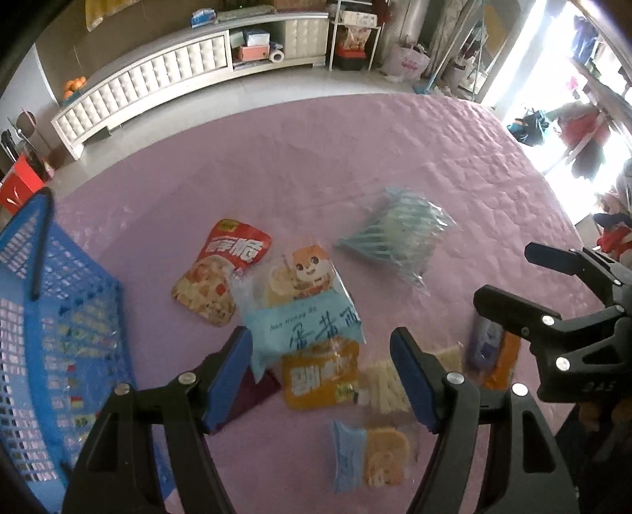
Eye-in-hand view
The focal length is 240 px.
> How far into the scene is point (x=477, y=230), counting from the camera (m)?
0.232
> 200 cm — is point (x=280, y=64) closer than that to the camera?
Yes
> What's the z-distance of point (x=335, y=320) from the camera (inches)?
5.9
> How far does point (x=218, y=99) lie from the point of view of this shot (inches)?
37.2
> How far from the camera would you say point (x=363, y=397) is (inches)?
6.3
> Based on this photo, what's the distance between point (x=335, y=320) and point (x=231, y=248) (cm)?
10.6
